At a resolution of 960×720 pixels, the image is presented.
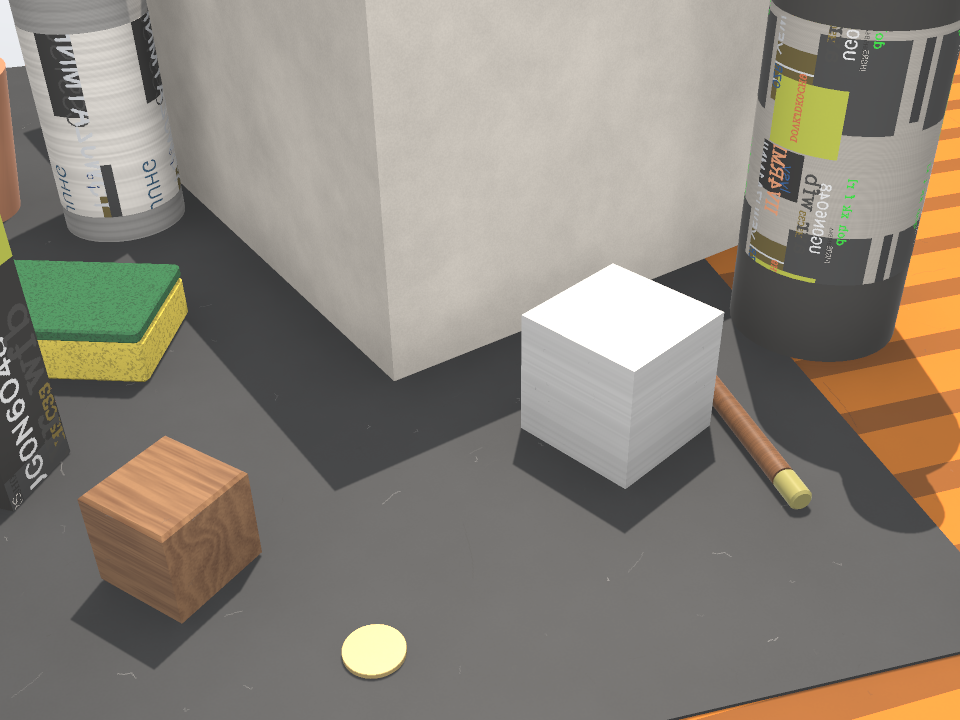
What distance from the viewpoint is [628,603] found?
1.236ft

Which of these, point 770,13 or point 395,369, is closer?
point 770,13

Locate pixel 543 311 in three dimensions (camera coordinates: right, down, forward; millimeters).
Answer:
(25, -19, 428)

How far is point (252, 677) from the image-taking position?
1.160 feet

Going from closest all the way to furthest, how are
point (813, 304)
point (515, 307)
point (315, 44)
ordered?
point (315, 44) < point (813, 304) < point (515, 307)

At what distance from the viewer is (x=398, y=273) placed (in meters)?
0.46

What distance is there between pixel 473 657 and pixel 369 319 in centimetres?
17.9

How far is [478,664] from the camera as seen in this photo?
356 millimetres

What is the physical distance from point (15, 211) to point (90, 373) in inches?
7.58

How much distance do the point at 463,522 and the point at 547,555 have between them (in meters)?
0.04

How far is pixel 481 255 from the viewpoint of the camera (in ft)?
1.58

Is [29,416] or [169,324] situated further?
[169,324]

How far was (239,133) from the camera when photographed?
54.6cm

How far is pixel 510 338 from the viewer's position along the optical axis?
20.23 inches

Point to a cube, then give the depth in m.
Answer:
(172, 527), 0.354 m

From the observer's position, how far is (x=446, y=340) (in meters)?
0.49

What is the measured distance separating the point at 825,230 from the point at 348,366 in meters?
0.22

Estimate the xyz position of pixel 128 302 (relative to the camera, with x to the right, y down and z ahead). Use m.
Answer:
(-0.158, -0.026, 0.494)
